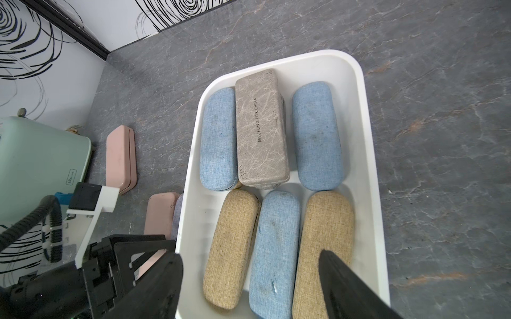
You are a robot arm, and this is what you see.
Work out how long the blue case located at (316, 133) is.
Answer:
My estimate is 155 millimetres.
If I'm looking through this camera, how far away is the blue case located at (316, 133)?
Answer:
I'd estimate 254 millimetres.
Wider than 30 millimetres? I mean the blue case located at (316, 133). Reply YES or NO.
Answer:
YES.
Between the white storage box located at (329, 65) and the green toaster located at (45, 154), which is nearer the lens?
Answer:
The white storage box is nearer the lens.
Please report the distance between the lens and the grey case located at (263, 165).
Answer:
About 234 millimetres from the camera.
